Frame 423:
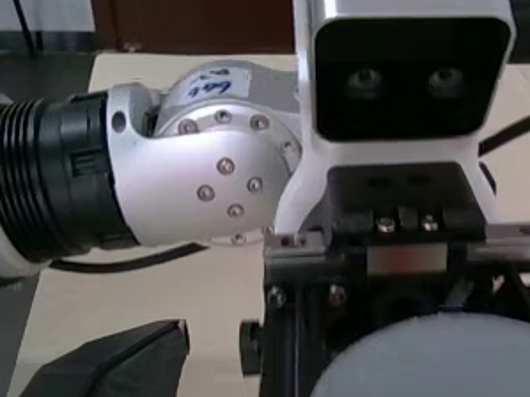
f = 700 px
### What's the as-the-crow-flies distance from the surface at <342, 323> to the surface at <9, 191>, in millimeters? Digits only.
138

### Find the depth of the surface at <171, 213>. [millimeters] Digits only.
251

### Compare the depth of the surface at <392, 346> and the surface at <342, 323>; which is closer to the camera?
surface at <392, 346>

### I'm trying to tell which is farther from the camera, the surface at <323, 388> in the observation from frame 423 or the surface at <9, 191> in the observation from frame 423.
surface at <9, 191> in the observation from frame 423

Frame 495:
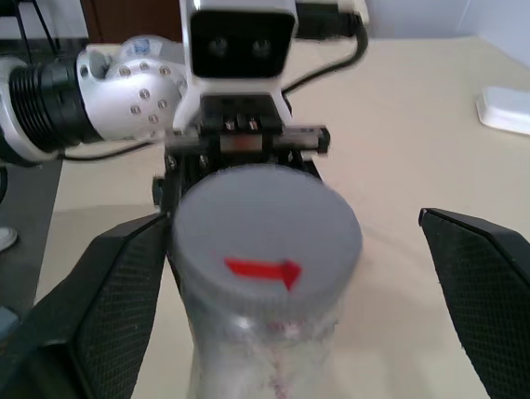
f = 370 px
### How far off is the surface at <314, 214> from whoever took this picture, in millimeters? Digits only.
99

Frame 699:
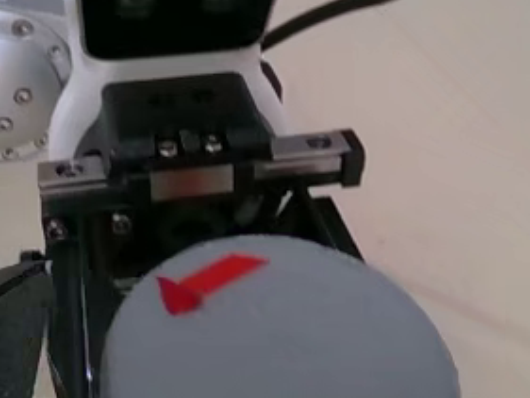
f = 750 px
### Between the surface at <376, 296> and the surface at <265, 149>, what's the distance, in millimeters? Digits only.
68

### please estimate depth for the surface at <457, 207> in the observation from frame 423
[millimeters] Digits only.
161

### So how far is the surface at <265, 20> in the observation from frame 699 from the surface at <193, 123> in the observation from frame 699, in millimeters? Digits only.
28

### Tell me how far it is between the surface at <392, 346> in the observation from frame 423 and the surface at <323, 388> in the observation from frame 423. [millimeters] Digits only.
12

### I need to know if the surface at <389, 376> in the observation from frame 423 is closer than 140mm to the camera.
yes

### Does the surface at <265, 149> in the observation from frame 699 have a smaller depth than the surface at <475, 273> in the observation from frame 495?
no

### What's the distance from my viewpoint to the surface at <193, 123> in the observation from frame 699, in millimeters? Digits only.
167

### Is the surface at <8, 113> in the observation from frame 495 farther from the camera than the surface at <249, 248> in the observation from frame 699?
yes

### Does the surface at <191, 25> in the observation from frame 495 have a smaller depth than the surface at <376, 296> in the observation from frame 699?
no

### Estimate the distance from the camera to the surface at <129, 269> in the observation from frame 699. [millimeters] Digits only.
168

